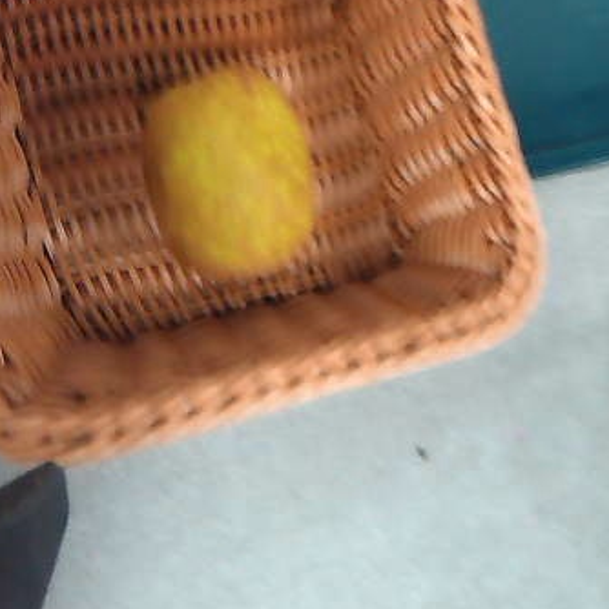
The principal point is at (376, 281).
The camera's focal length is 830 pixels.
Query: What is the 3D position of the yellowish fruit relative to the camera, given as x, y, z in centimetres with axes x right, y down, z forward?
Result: (-4.7, -3.5, 26.8)
